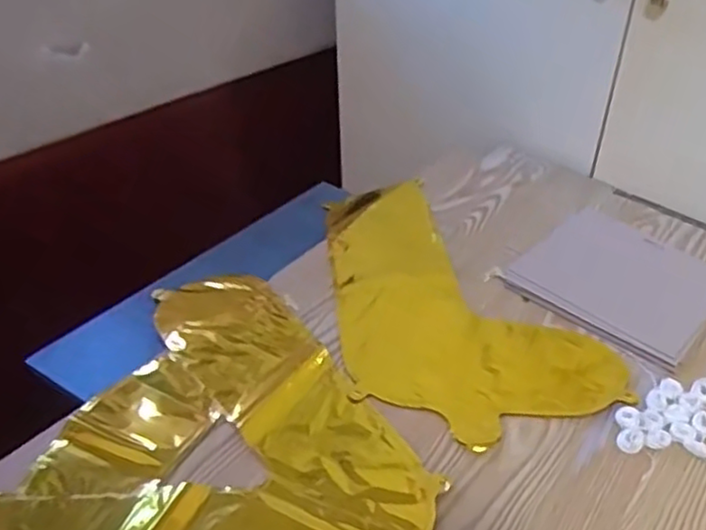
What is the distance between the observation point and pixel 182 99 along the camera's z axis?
1.224 m

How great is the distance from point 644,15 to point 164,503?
2.250ft

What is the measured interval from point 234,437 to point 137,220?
75.1 cm

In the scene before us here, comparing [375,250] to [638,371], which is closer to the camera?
[638,371]

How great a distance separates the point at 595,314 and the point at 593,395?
12.2cm

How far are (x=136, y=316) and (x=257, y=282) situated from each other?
4.79 inches

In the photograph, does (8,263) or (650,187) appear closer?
(650,187)

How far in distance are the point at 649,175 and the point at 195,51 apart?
0.769 meters

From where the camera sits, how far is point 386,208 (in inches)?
31.97

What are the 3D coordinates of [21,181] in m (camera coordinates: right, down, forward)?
(-0.444, -0.108, 1.028)

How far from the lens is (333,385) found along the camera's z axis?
0.580 meters

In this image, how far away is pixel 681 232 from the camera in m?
0.773

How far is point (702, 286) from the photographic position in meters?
0.688

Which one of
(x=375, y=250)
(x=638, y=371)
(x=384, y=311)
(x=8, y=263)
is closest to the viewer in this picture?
(x=638, y=371)

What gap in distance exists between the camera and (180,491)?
1.652 ft

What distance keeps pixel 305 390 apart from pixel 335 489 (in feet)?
0.337

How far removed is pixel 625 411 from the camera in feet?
1.751

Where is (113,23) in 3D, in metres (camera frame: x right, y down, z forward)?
(-0.327, -0.335, 1.063)

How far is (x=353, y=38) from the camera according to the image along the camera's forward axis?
1.175m

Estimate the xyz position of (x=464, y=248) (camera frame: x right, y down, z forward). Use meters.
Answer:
(0.126, -0.017, 0.748)

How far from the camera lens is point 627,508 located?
477 mm

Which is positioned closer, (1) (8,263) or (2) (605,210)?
(2) (605,210)

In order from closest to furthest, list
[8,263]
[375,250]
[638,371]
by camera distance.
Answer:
[638,371], [375,250], [8,263]
